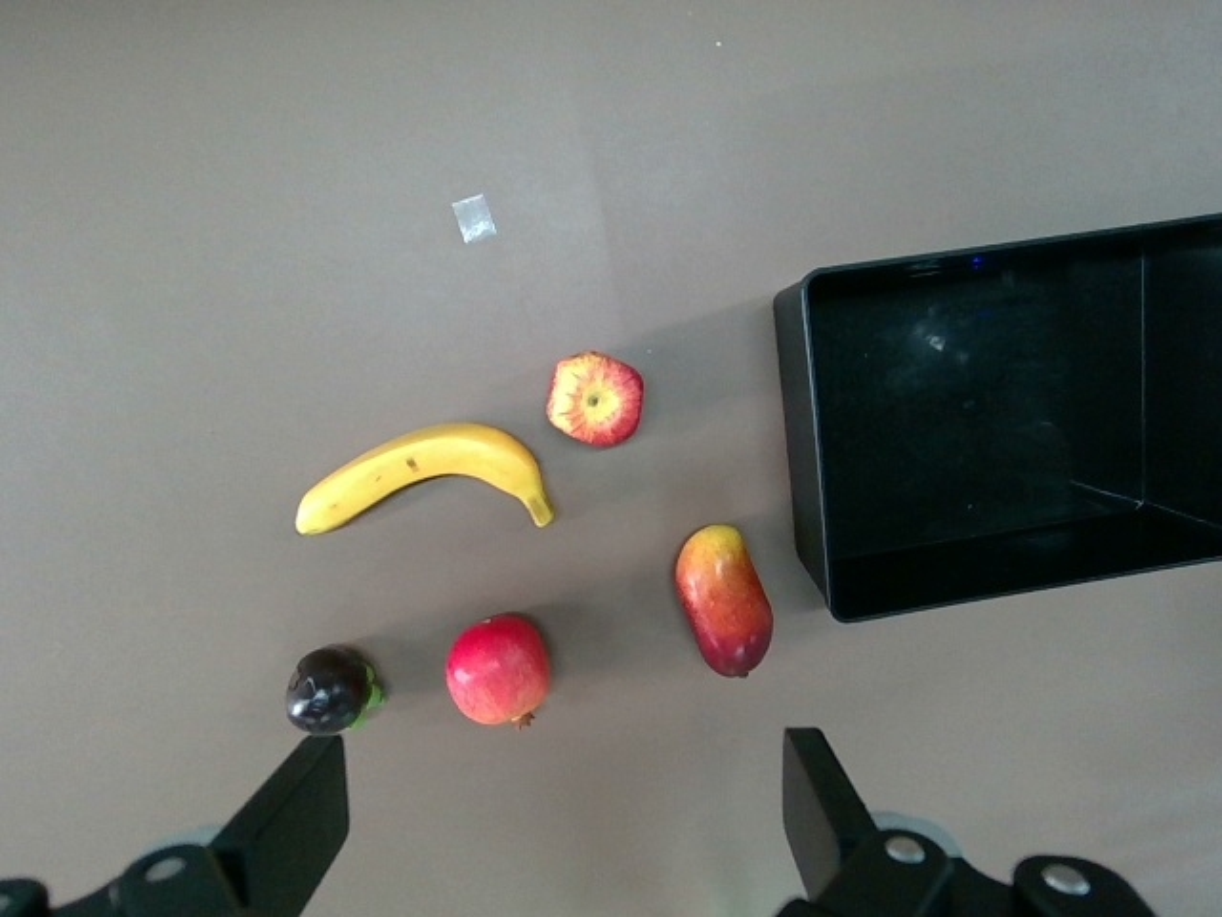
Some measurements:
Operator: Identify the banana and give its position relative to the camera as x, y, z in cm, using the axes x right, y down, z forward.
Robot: (-14.1, 0.4, 53.2)
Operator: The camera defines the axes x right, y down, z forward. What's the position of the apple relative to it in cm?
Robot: (-1.4, -4.7, 50.5)
